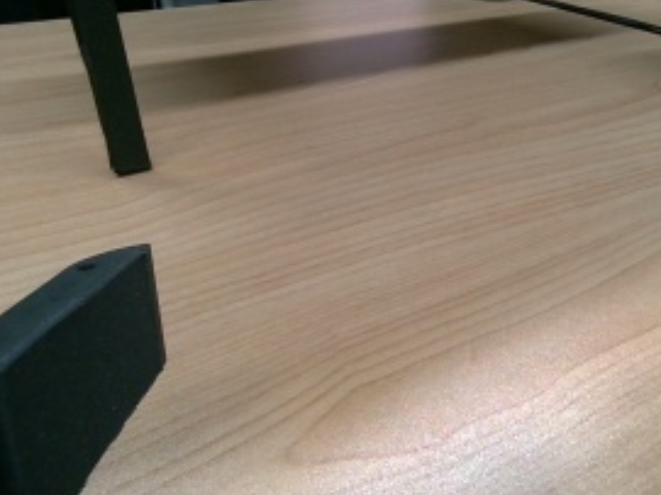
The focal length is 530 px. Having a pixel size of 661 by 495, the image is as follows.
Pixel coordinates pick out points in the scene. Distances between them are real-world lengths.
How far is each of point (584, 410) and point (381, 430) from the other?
0.060 meters

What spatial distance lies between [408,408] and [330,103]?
243 mm

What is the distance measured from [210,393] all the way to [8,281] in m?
0.102

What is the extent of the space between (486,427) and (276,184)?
157 mm

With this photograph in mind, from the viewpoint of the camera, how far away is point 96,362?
0.241ft

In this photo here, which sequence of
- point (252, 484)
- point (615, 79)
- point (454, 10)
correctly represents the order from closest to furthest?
point (252, 484), point (615, 79), point (454, 10)

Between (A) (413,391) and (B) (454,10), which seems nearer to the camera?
(A) (413,391)

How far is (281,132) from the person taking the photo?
31.2cm

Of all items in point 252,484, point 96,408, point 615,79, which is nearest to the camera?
point 96,408

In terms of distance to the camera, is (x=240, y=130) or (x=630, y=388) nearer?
(x=630, y=388)

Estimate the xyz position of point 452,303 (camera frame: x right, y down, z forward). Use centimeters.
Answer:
(4.4, 2.0, 18.9)

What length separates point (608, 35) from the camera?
0.483m

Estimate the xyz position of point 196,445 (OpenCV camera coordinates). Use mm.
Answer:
(-36, 53, 147)

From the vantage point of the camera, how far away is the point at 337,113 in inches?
13.13

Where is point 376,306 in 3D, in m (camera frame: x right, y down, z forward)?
(0.017, 0.021, 0.190)

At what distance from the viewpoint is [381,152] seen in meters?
0.288

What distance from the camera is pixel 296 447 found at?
14.5 centimetres

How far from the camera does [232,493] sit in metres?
0.136

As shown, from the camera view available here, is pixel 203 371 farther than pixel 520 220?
No

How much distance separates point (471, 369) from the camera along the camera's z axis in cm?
16.4

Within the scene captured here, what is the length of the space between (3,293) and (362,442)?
144 millimetres

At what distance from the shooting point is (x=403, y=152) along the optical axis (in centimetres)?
28.7

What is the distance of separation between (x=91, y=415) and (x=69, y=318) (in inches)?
0.55
